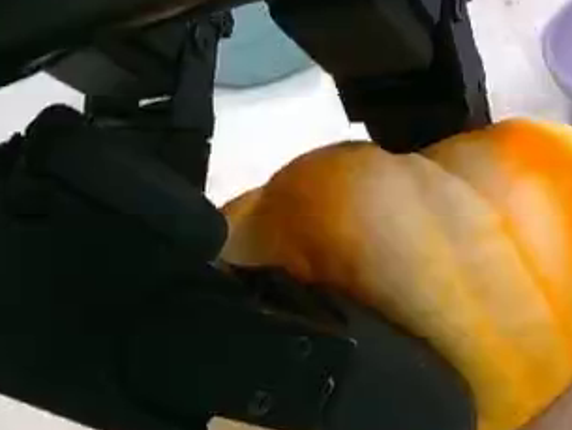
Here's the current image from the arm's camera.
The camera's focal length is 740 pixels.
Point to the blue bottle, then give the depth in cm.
I can't see the blue bottle here.
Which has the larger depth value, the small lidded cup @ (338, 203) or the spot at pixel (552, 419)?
No small lidded cup in view, so I can't say.
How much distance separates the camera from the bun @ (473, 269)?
11.5 centimetres, roughly.
